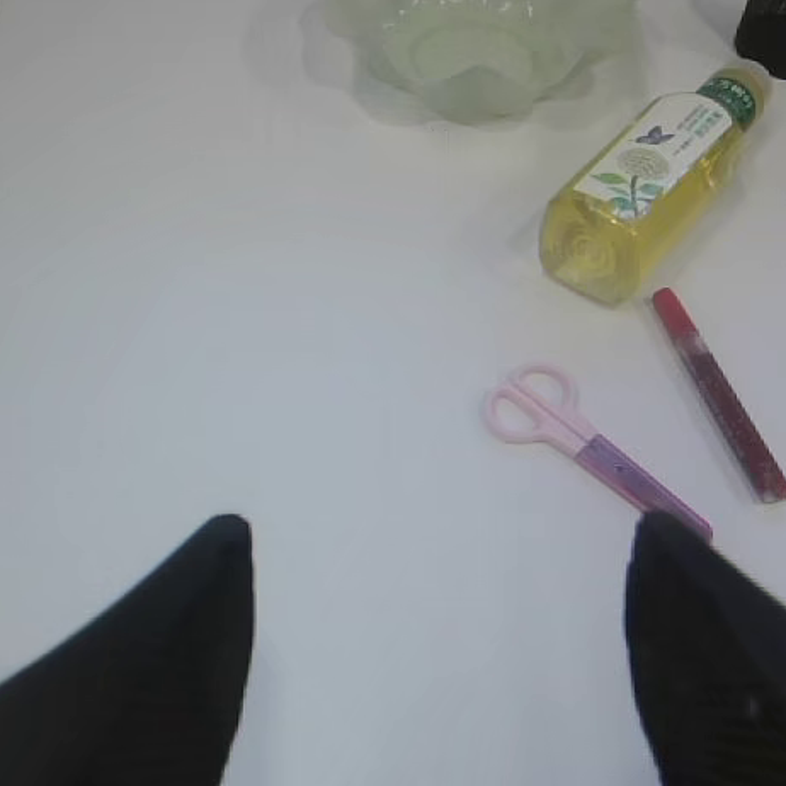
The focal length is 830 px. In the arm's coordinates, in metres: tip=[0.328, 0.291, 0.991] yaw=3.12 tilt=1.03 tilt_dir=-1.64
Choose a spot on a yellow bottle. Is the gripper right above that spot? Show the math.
Yellow bottle: pixel (645, 172)
Where the gripper would land: below the picture
Offset right in the picture ≈ 0.126 m
Offset up in the picture ≈ 0.299 m
Picture right, in the arm's axes = (cos(yaw), sin(yaw)) = (cos(3.12), sin(3.12)) = (-1.000, 0.022)
Picture up, in the arm's axes = (-sin(yaw), cos(yaw)) = (-0.022, -1.000)
Move = offset right × picture right + offset up × picture up = 0.126 × (-1.000, 0.022) + 0.299 × (-0.022, -1.000) = (-0.133, -0.296) m
Goal = tip + move = (0.328, 0.291) + (-0.133, -0.296) = (0.195, -0.005) m
Distance to move = √((-0.133)² + (-0.296)²) = 0.325 m
Lined up (within 0.02 m)? 0.325 ≥ 0.02, so no
